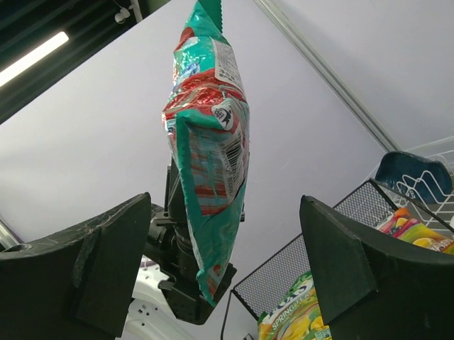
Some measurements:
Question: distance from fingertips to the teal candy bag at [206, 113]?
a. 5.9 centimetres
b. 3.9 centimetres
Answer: a. 5.9 centimetres

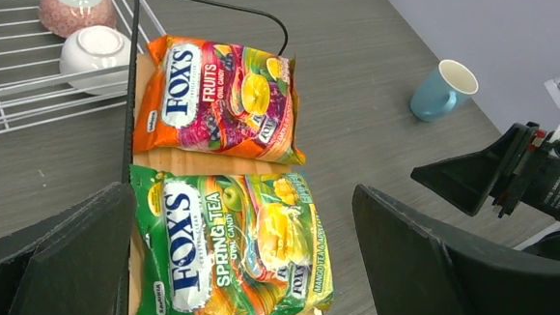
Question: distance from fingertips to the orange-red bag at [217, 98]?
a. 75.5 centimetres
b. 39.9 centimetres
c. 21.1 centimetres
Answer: c. 21.1 centimetres

